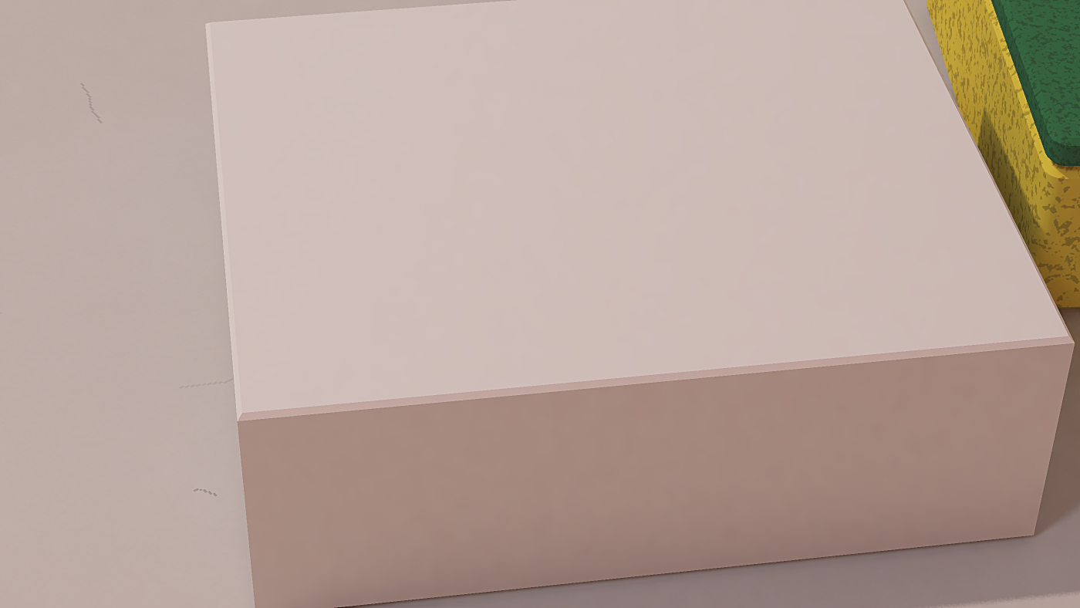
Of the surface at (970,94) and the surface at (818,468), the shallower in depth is the surface at (818,468).
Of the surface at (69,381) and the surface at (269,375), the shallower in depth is the surface at (269,375).
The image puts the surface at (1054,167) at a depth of 40.3 cm.
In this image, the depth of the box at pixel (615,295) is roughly 35.8 cm.
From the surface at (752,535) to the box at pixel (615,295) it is 4.5 cm.
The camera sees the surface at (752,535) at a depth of 36.9 cm.
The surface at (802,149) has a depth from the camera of 38.8 cm.
